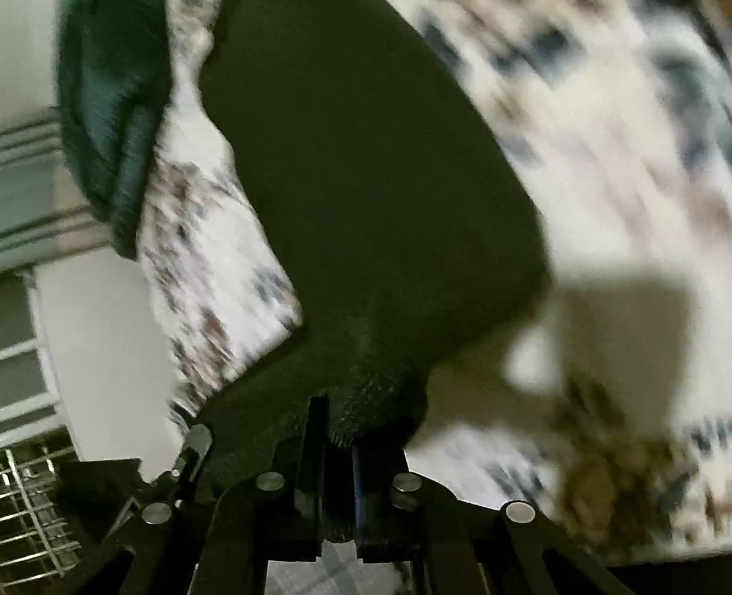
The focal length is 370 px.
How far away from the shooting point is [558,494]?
0.20m

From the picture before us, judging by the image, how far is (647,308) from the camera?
0.442 ft

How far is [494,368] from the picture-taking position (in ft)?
0.71

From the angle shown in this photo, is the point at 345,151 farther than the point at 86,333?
No

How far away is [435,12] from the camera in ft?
0.55

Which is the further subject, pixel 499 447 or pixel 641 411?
pixel 499 447

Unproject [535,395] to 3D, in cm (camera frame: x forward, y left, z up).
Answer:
(19.7, -10.2, -5.7)

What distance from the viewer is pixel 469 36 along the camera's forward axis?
16.2cm

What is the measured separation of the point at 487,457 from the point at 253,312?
1.137 ft

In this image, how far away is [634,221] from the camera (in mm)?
131

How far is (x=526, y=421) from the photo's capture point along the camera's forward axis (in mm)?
206

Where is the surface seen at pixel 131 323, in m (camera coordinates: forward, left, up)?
(1.356, 1.017, -0.104)

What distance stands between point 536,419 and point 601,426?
0.04m

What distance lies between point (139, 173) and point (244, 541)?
1.01 meters

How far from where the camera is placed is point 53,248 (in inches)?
45.64

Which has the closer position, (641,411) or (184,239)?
(641,411)

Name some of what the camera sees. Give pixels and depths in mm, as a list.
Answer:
- bedspread (637, 206): 128 mm
- dark green folded cloth (120, 87): 573 mm

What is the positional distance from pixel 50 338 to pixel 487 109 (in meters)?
1.76
